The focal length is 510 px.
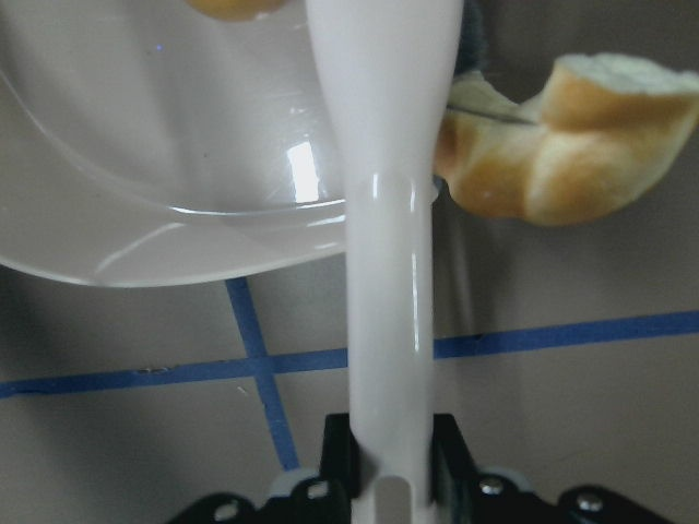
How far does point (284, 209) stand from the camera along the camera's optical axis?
201 mm

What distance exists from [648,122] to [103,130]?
0.189 m

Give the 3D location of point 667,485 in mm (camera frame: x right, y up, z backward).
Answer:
(141, -99, -224)

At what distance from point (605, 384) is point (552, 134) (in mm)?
131

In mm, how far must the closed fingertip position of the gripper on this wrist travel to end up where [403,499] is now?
29

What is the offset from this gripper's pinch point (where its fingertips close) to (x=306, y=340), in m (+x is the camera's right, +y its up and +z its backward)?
(-0.032, 0.024, -0.065)

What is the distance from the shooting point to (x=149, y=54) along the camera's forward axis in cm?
18.7

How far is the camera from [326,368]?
0.230 meters

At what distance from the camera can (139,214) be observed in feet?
0.690

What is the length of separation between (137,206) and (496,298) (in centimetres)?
15.2

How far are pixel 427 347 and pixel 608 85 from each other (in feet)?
0.249

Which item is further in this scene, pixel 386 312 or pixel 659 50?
pixel 659 50

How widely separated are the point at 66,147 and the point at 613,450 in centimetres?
26.5

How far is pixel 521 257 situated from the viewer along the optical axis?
7.75 inches

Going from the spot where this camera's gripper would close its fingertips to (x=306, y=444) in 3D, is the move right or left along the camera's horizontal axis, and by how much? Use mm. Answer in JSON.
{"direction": "left", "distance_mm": 34}

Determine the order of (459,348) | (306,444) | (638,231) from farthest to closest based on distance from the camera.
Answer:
1. (306,444)
2. (459,348)
3. (638,231)

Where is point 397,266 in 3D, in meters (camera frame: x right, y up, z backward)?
(0.012, -0.001, -0.129)

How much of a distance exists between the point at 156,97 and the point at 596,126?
0.506ft

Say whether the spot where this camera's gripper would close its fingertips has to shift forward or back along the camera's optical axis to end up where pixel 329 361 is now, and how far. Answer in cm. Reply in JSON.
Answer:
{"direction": "forward", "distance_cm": 6.8}

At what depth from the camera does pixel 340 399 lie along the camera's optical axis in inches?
9.22

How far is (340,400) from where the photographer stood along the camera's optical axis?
0.234m

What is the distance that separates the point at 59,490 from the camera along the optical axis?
28.8cm

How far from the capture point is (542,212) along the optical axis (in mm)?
136

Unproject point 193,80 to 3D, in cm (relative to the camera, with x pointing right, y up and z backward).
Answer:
(-5.8, 6.8, -18.8)

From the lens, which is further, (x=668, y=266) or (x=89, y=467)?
(x=89, y=467)

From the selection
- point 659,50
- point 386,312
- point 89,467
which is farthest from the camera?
point 89,467
